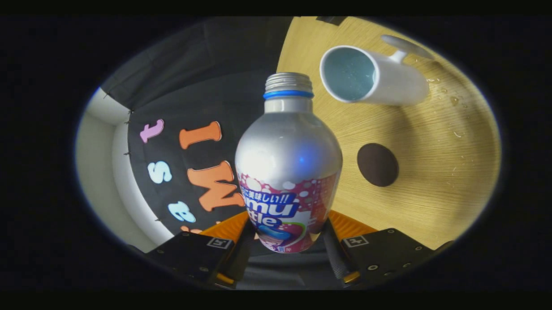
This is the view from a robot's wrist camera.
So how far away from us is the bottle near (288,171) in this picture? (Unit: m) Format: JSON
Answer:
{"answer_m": 0.064}
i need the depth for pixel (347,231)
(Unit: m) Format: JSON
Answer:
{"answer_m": 0.077}
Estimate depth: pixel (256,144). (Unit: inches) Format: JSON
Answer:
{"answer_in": 2.7}
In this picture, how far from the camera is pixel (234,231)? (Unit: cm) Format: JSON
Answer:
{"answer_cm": 8.4}
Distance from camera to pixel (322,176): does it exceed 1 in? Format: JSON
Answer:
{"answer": true}
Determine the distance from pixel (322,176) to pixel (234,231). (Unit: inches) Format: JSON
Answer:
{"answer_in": 2.9}
